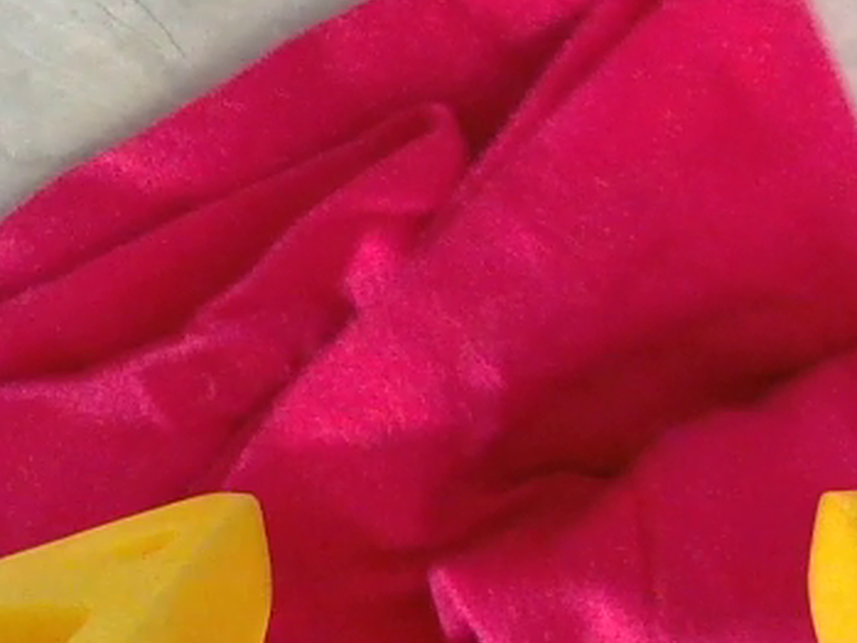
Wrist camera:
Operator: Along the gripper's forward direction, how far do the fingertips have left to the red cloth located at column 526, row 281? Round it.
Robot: 0.05 m.
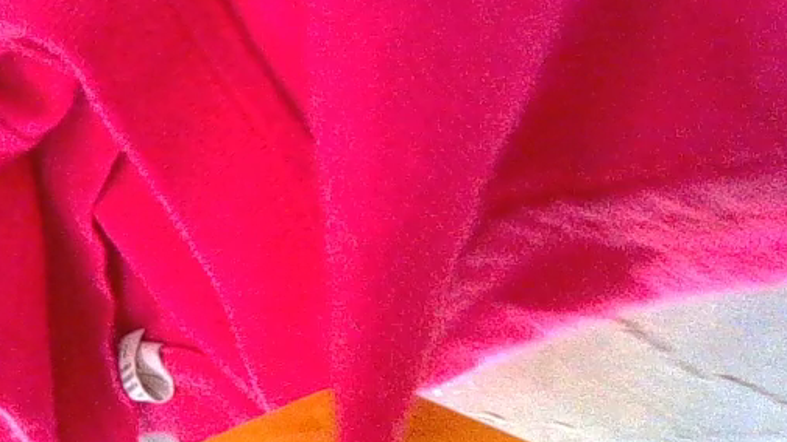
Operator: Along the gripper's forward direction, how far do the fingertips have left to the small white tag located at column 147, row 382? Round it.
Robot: 0.05 m.
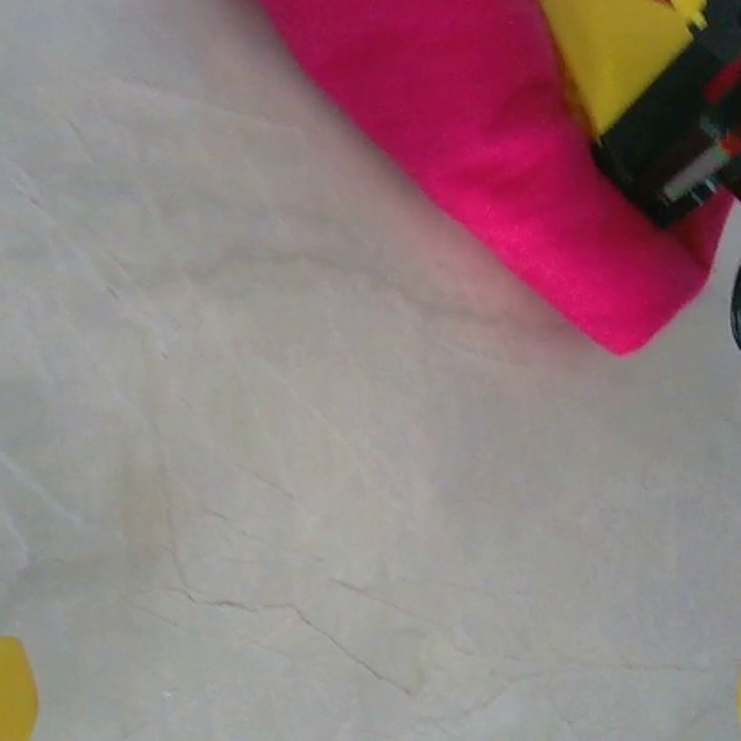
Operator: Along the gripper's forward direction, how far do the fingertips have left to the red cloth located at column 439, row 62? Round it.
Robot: 0.18 m.
